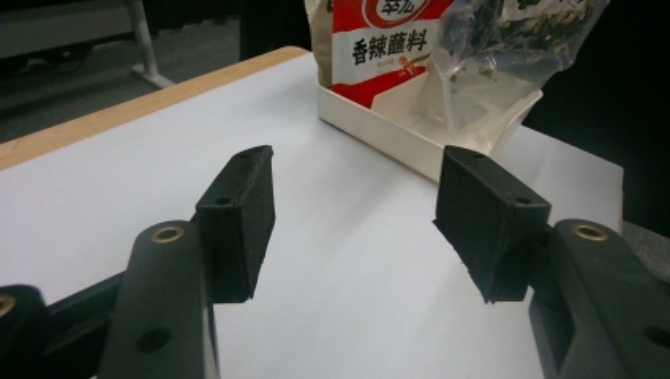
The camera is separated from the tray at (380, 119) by 37.6 centimeters.
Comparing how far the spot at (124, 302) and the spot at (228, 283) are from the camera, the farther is the spot at (228, 283).
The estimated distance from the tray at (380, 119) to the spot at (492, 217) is 30.7 centimeters.
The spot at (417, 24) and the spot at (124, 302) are 42.3 centimeters apart.
